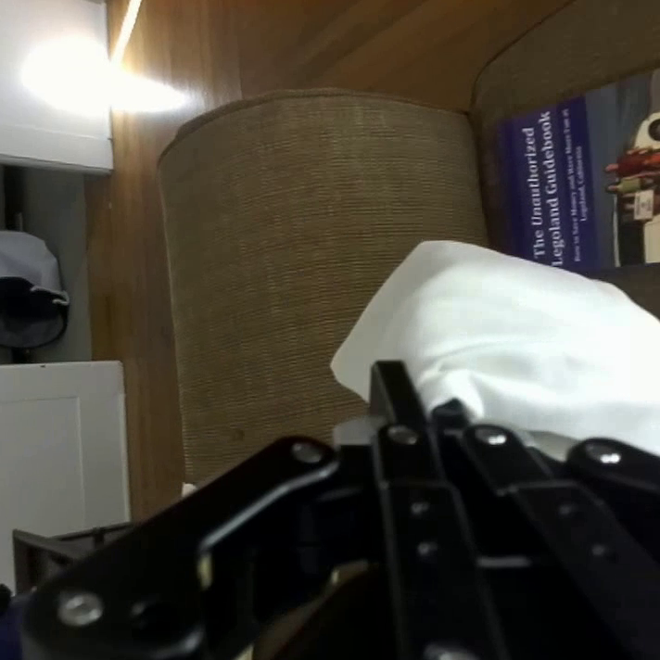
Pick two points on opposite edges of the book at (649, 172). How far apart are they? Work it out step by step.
Real size ≈ 15.6 cm
Edge pixels: (640, 75), (659, 262)
Size in the image = √((659 - 640)² + (262 - 75)²) = 188 px
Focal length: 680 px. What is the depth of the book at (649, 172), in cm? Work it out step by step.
Depth = focal length × real size / size in the image = 680 × 15.6 / 188 = 56.4 cm
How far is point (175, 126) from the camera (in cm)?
227.5
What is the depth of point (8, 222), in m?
3.540
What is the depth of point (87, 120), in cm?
270.2
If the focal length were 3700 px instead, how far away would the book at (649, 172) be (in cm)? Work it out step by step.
Depth = focal length × real size / size in the image = 3700 × 15.6 / 188 = 307.0 cm
